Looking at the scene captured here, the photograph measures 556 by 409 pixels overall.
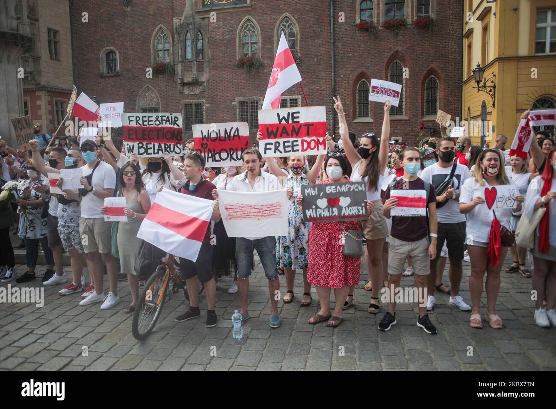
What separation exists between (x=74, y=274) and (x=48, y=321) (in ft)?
4.04

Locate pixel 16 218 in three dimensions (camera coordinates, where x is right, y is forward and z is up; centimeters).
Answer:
(-488, 771, -27)

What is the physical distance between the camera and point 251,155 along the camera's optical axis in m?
5.15

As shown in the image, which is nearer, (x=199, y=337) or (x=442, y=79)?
(x=199, y=337)

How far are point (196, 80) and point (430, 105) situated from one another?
14468 millimetres

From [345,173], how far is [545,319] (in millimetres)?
2936

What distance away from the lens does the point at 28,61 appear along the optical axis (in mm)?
25641

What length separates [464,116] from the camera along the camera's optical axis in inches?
919

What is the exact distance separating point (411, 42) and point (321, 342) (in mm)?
23079

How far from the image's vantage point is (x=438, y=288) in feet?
20.4

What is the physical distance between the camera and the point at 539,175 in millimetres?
5215

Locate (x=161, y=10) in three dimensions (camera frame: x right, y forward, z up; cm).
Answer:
(-757, 2697, 1265)

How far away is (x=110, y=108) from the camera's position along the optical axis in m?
7.70

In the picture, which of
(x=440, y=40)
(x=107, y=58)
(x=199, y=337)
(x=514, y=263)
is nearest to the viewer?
(x=199, y=337)

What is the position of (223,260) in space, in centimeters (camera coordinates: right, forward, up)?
(-83, 627, -85)

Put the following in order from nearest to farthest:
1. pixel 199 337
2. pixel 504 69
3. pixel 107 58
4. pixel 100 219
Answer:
pixel 199 337 < pixel 100 219 < pixel 504 69 < pixel 107 58

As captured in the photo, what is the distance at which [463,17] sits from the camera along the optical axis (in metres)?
23.3

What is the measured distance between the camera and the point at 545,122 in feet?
18.3

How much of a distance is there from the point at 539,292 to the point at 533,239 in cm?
67

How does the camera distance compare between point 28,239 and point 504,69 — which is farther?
point 504,69

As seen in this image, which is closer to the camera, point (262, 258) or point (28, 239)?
point (262, 258)

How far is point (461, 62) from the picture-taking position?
23594 millimetres

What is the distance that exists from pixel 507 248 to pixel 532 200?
0.67 m
